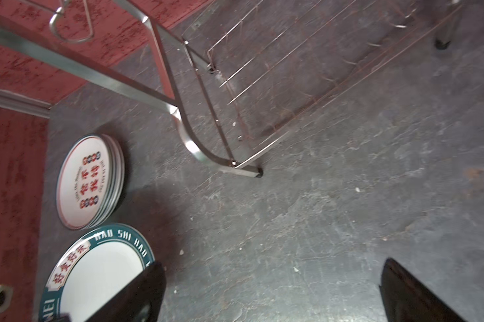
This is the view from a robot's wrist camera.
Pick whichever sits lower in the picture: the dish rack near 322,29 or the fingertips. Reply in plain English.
In the picture, the fingertips appear lower than the dish rack near 322,29.
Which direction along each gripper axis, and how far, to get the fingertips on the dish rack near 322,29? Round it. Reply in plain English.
It's 0.09 m right, 0.09 m up and 0.35 m forward.
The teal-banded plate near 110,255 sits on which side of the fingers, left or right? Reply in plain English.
Should be left.
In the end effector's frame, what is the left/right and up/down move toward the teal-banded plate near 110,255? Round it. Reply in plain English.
The sideways and vertical offset from the gripper's axis to the teal-banded plate near 110,255 is 0.26 m left and 0.21 m down.
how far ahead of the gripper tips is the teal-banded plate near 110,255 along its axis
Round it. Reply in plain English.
I'd say 0.18 m.
